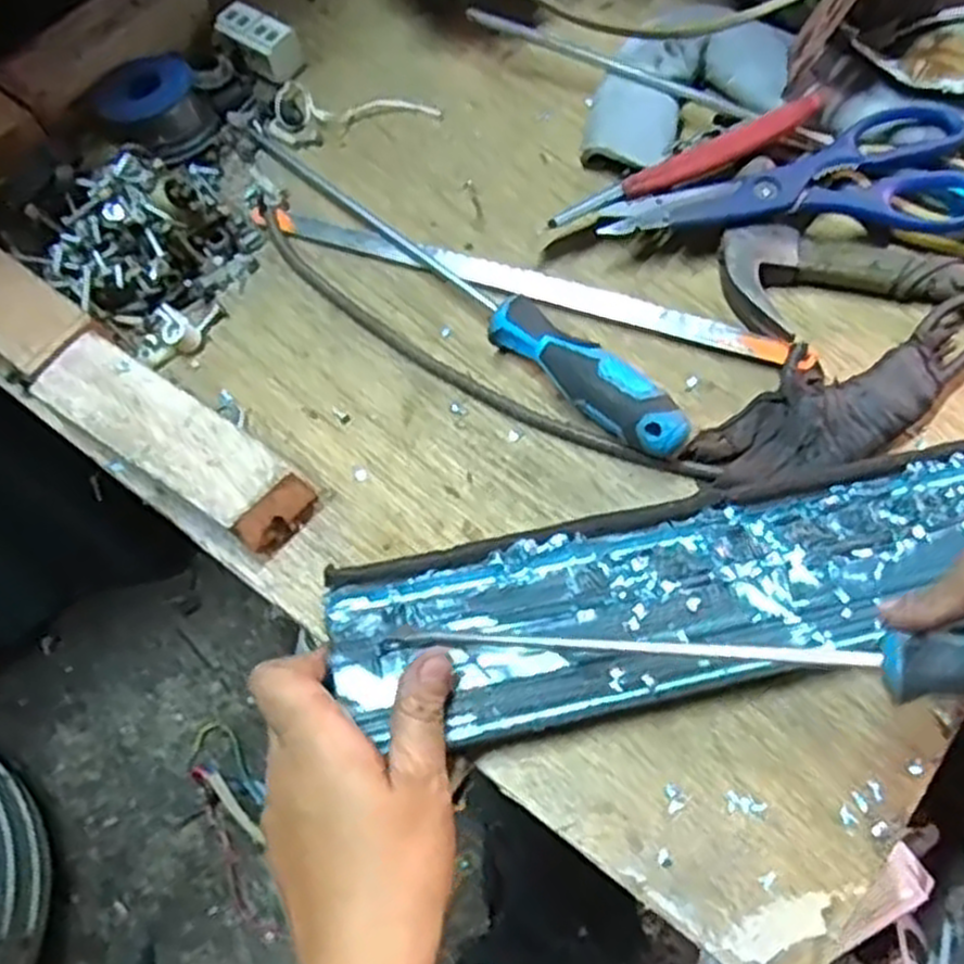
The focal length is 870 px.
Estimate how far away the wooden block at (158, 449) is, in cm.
40.0
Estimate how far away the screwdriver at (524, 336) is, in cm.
44.5
